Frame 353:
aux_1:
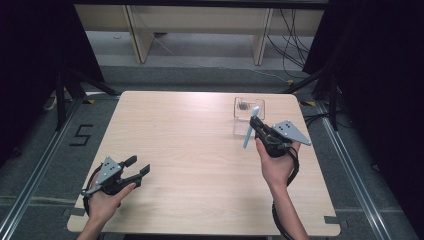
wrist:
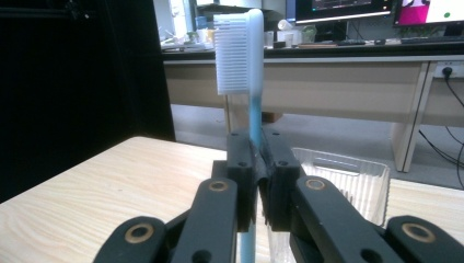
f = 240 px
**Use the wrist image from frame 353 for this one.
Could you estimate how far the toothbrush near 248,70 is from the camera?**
0.10 metres

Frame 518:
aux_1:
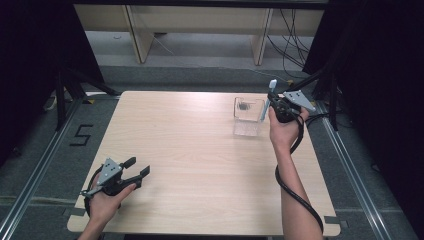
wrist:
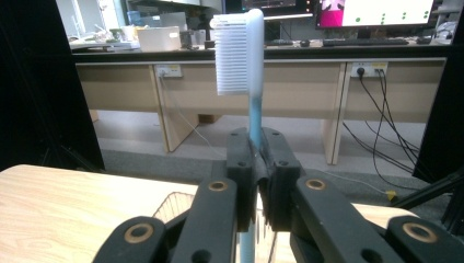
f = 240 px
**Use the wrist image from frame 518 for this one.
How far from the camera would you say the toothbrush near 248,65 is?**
0.09 metres

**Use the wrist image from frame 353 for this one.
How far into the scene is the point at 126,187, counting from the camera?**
0.46 metres

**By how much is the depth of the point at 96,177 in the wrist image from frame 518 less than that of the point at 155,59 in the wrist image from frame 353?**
0.85 metres

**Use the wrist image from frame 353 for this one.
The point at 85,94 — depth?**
1.34 metres

